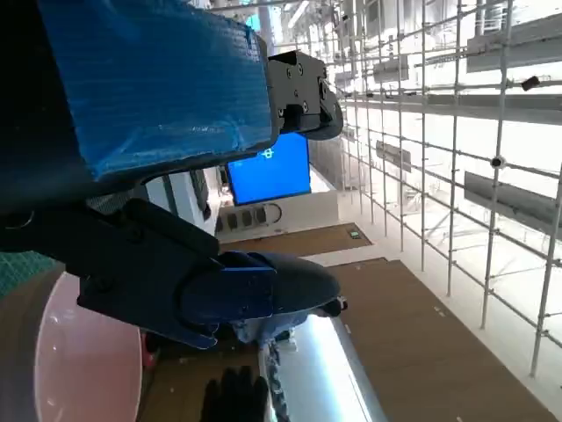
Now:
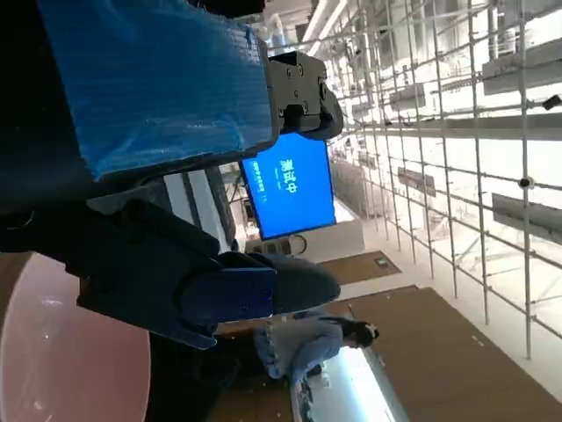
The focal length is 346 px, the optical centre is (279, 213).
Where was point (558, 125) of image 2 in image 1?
[533, 106]
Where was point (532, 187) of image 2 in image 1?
[503, 167]
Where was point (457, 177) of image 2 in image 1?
[433, 153]
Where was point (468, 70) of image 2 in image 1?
[453, 45]
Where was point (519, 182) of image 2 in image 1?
[491, 161]
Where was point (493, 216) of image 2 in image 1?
[463, 194]
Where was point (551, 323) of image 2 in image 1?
[506, 297]
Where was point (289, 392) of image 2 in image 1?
[257, 356]
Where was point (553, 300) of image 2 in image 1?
[510, 275]
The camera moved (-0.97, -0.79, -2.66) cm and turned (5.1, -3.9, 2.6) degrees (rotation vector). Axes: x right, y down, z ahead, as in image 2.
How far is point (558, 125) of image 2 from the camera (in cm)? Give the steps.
Match in image 1: (533, 106)
Lens distortion: small
Corrected for the turn = (533, 106) rotated by (-5.1, 3.9, -2.6) degrees = (559, 122)
Shift in y = 122 - 125 = -3 px, too small to triangulate
Depth ≈ 221.6 cm
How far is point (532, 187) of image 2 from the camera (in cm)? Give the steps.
Match in image 1: (503, 167)
Lens distortion: small
Corrected for the turn = (503, 167) rotated by (-5.1, 3.9, -2.6) degrees = (534, 186)
Shift in x = 534 - 532 = 2 px, too small to triangulate
Depth ≈ 256.8 cm
